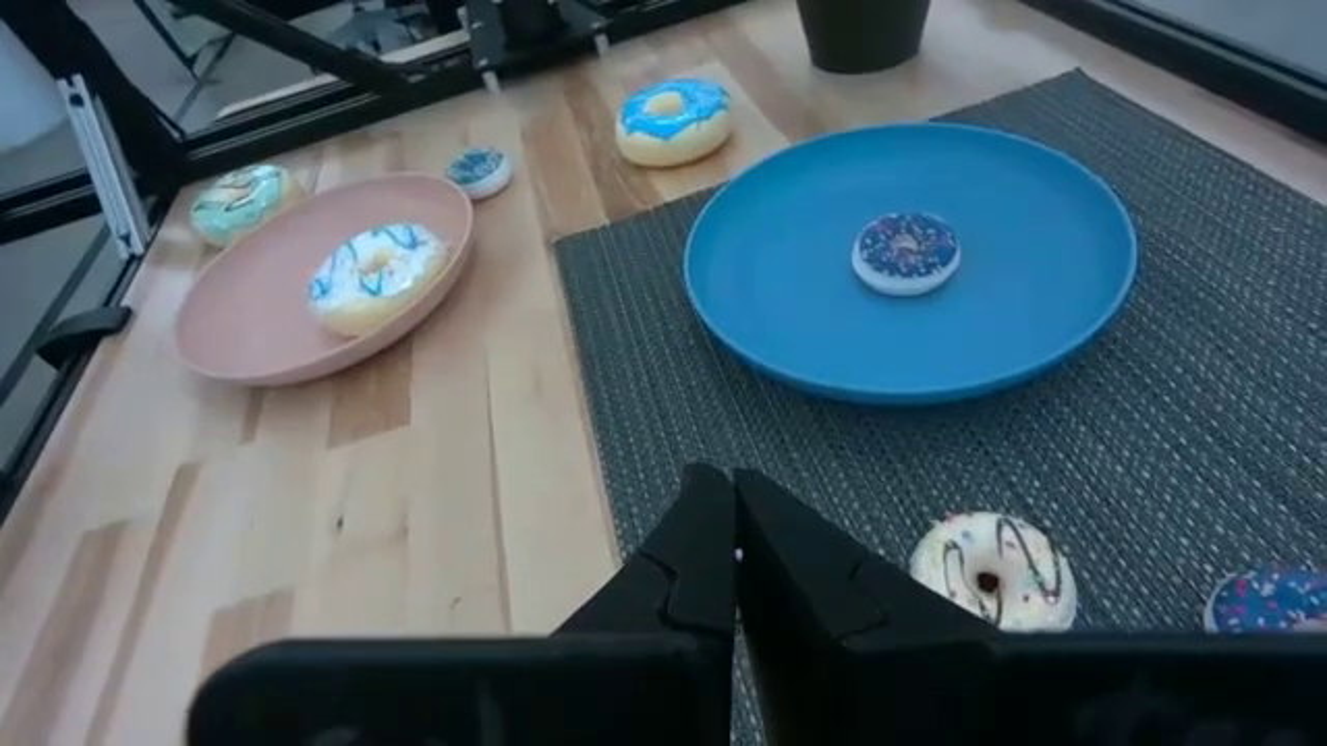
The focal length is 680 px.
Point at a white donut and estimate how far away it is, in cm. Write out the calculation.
Pixel: (376, 272)
Edge pixels: (321, 320), (426, 229)
Size in the image = sqrt((426 - 321)^2 + (320 - 229)^2) = 139 px
Real size ≈ 7.8 cm
Distance = focal length * real size / size in the image = 680 * 7.8 / 139 = 38.2 cm
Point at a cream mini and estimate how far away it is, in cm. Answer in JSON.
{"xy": [996, 570], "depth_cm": 21.9}
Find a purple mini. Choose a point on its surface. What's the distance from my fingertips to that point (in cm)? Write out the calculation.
Where the fingertips would meet: pixel (734, 498), depth ≈ 10.9 cm
Purple mini: pixel (907, 249), depth ≈ 32.3 cm
Forward = object depth - fingertip depth = 32.3 - 10.9 = 21.4 cm
Right of the fingertips ≈ 10.3 cm
Down from the fingertips ≈ -8.2 cm
Straight-line distance = sqrt(forward^2 + right^2 + down^2) = sqrt(21.4^2 + 10.3^2 + (-8.2)^2) = 25.1 cm
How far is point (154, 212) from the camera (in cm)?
57.1
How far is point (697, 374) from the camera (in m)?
0.32
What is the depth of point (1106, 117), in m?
0.39
